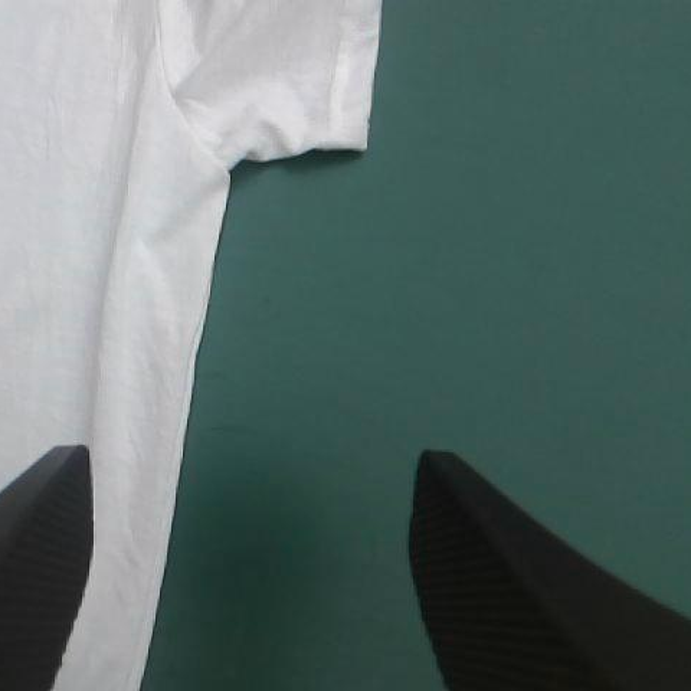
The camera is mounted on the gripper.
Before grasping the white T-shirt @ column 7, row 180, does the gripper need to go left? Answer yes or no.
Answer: Yes.
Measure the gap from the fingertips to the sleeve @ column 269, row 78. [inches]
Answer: 9.5in.
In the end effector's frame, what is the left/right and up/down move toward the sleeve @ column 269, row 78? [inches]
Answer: 0.4in to the right and 2.3in up.
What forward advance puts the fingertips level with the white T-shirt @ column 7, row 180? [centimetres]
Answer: 20.1cm.
